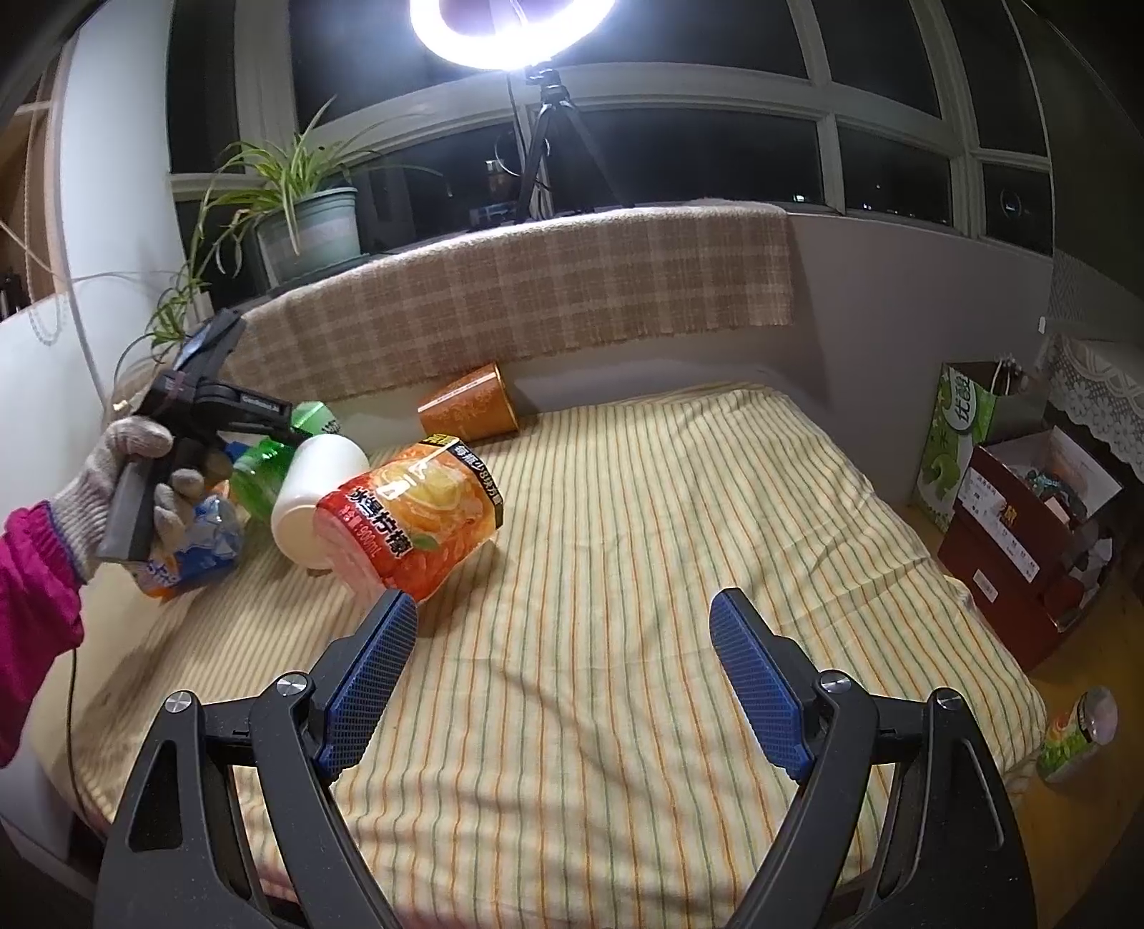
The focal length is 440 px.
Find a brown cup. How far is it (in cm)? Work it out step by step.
Position in the image: (474, 408)
Edges: (455, 381), (476, 441)
Apparent size = sqrt((476 - 455)**2 + (441 - 381)**2) = 64 px
Actual size ~ 5.8 cm
Distance from the camera = focal length * actual size / apparent size = 440 * 5.8 / 64 = 39.9 cm
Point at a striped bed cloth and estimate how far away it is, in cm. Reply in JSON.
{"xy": [562, 762], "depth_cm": 15.7}
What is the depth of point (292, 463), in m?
0.307
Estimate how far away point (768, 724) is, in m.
0.071
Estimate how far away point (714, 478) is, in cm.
30.1
